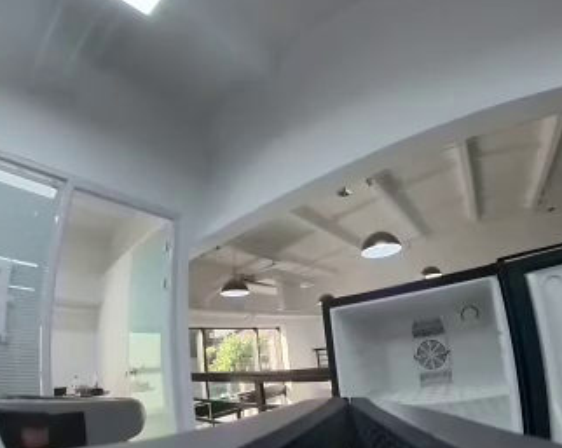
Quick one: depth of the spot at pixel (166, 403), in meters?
1.79 metres.
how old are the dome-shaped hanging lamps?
can't tell from the photo
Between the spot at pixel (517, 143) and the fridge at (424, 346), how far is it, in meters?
4.05 metres.
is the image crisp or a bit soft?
a bit soft and grainy
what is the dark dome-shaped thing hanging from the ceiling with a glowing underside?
a pendant lamp
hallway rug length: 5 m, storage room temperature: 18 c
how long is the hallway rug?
the hallway rug is 5 m long.
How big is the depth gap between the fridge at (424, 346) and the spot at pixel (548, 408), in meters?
0.36 metres.
